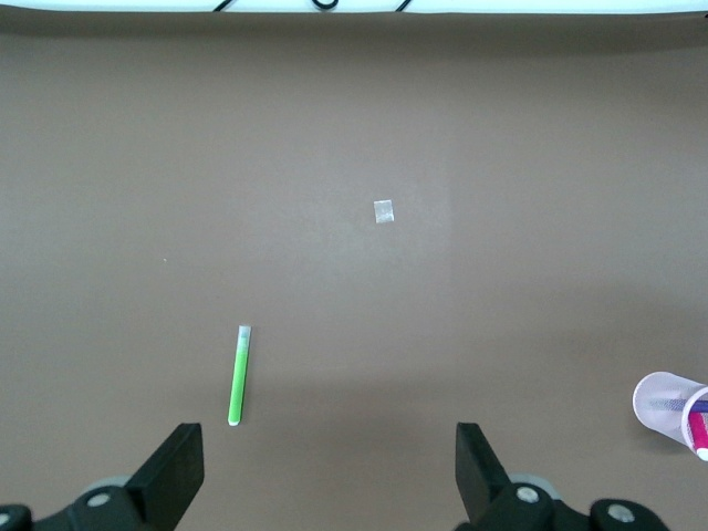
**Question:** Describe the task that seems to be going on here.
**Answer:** The robot seems to be picking up pens or markers and putting them in a cup.

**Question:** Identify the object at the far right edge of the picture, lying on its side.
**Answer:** A whitish cup with pens inside

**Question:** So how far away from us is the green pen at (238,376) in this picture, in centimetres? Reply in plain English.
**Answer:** Looking through the camera, the green pen at (238,376) is about 56.8 cm away.

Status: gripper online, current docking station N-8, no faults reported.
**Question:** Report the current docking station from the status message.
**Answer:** The current docking station is N-8.

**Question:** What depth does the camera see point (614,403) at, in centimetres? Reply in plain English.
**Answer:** In this image, the depth of point (614,403) is roughly 58.8 cm.

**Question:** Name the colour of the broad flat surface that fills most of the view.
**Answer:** The surface is a greyish brown.

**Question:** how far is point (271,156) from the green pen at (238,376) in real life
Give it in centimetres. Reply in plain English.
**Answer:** The direct distance between the green pen at (238,376) and point (271,156) works out to 29.8 cm.

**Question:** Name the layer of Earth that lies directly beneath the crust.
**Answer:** The mantle lies directly beneath Earth's crust.

